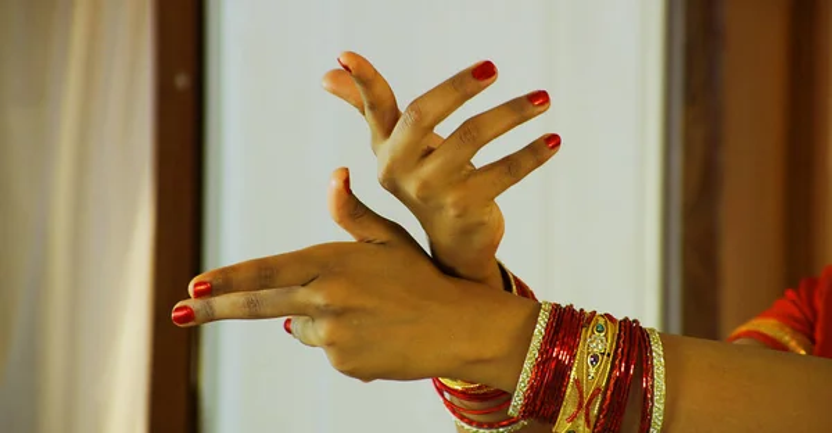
(1) Give me the depth of the spot at pixel 477,308.
[A] 1080 millimeters
[B] 1713 millimeters
[C] 681 millimeters
Solution: C
(2) Give me the depth of the gold patterned bangle near 530,358.
[A] 190 millimeters
[B] 675 millimeters
[C] 358 millimeters
Solution: B
(3) Give me the depth of the red bangle near 553,365.
[A] 675 millimeters
[B] 1136 millimeters
Solution: A
(4) Give me the depth of the spot at pixel 757,361.
[A] 702 millimeters
[B] 200 millimeters
[C] 304 millimeters
[D] 462 millimeters
Solution: A
